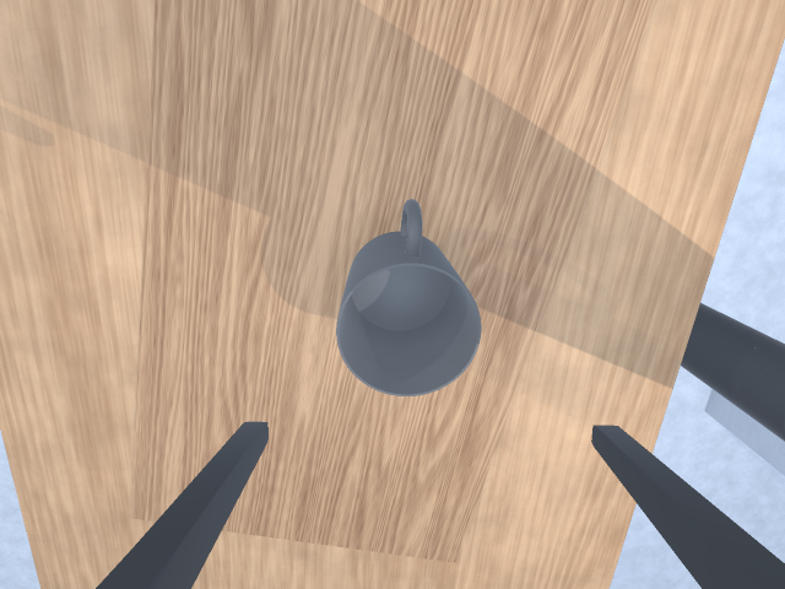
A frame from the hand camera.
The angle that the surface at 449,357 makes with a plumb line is 0°.
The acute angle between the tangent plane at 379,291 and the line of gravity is 90°.
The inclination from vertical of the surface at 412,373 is 0°.
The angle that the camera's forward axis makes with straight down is 19°.
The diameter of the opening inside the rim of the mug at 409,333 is 93 mm.
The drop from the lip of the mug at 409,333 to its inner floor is 106 mm.
